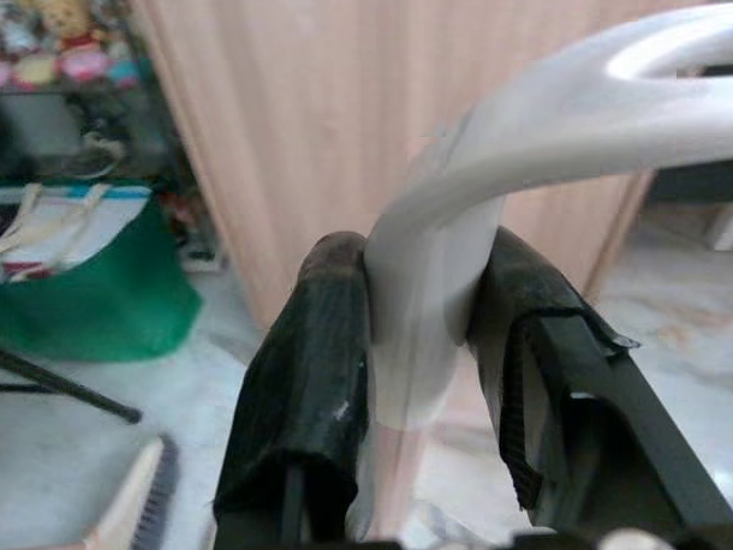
Q: I need to know: is the point at x=150, y=199 over 470mm from the camera?
1. Yes
2. No
A: 1.
Q: i need the depth for the point at x=379, y=45
1. 507mm
2. 1004mm
A: 1.
Q: How far off is the point at x=301, y=19 from whoever took this picture?
1. 493mm
2. 228mm
A: 1.
Q: How far does the camera sit from the point at x=100, y=315?
1. 387mm
2. 846mm
3. 1849mm
A: 2.
Q: From where this photo was taken, how far away is the point at x=100, y=4?
1. 1222mm
2. 609mm
3. 863mm
4. 1731mm
A: 3.
